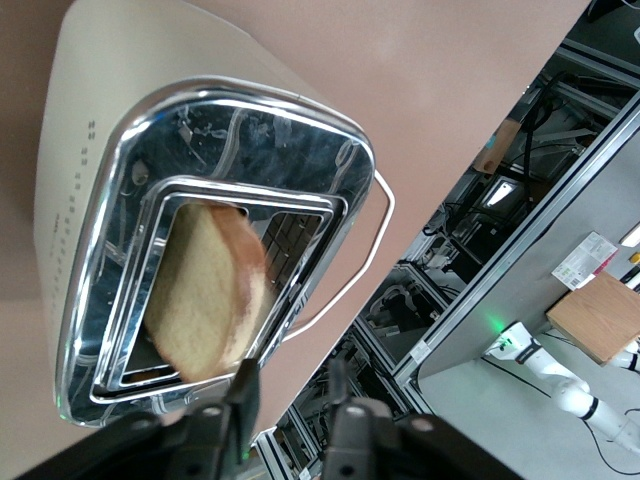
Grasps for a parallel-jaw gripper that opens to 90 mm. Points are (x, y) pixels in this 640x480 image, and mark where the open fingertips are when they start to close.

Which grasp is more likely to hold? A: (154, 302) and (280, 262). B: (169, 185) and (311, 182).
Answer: A

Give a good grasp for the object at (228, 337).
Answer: [[144, 313], [272, 297]]

